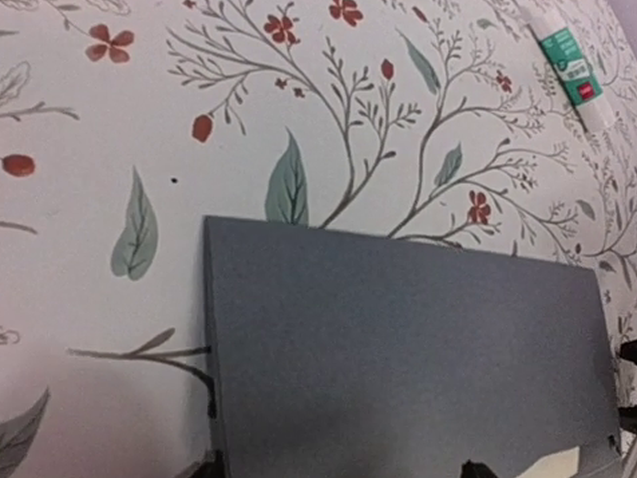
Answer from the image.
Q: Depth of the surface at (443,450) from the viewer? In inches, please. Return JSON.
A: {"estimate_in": 5.2}
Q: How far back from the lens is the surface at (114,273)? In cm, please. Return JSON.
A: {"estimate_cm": 9.8}
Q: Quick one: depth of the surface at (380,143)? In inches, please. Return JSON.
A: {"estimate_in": 6.1}
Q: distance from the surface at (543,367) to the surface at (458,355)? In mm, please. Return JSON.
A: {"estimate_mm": 59}
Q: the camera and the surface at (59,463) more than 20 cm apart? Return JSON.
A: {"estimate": false}
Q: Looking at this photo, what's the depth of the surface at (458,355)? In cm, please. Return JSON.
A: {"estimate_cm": 14.7}
